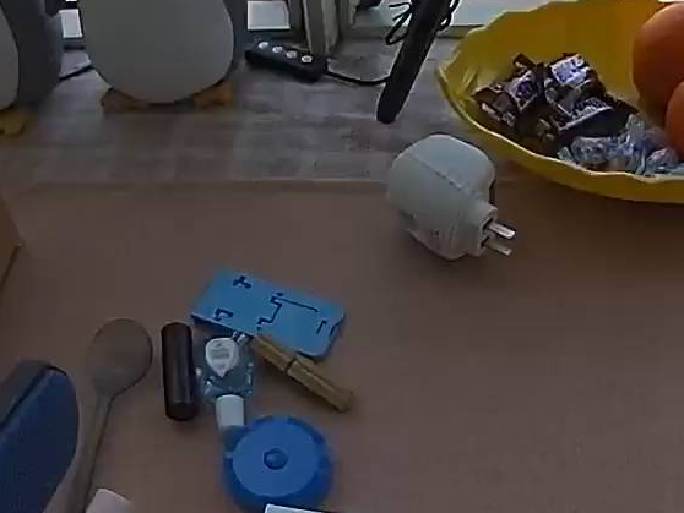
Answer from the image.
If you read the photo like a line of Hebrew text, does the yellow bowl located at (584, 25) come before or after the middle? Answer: before
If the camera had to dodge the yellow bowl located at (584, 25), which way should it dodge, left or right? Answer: left
